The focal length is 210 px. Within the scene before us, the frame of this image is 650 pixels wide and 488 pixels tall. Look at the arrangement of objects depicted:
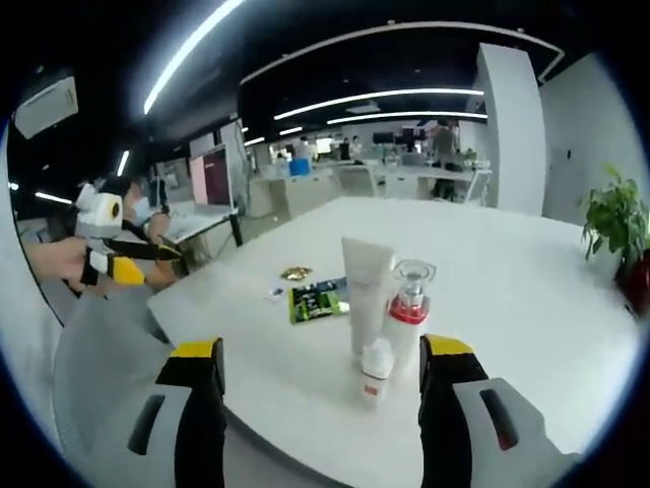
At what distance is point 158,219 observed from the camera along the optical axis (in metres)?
0.696

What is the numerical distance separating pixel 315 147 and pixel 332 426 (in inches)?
220.74

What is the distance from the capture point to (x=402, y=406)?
195mm

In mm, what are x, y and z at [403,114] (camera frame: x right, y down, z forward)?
(1943, -3080, 4127)

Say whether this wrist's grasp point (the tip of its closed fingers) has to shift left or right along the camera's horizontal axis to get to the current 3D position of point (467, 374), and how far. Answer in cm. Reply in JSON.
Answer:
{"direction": "right", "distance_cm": 4.1}

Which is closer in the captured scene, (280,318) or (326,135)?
(280,318)

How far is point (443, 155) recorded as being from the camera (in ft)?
10.769

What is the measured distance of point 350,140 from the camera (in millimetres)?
4918

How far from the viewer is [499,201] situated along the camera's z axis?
6.422 ft

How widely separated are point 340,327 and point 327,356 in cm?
6.4

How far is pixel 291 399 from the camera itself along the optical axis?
9.00 inches

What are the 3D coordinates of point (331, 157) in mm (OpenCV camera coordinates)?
(264, -2230, 5138)

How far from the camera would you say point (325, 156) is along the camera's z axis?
5.123 m

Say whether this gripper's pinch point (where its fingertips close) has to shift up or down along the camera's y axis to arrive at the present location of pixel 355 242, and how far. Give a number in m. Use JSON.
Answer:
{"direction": "up", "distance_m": 0.058}

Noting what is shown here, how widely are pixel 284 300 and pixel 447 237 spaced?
0.534 meters

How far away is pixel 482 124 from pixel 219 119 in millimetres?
5605

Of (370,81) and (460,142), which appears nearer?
(370,81)

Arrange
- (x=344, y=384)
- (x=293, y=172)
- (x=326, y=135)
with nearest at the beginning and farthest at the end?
(x=344, y=384), (x=293, y=172), (x=326, y=135)

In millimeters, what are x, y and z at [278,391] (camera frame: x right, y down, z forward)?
(-58, 200, 240)

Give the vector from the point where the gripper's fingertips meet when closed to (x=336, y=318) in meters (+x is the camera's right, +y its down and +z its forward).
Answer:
(0.016, 0.076, 0.242)

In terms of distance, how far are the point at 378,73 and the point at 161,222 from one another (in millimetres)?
4265

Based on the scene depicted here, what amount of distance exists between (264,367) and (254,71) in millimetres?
3899

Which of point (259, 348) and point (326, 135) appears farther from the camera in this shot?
point (326, 135)

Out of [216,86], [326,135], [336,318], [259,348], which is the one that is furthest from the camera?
[326,135]

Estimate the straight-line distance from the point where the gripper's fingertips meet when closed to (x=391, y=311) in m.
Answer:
0.091

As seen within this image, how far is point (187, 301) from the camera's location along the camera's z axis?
0.458 meters

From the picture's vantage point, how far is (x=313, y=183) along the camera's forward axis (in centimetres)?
284.4
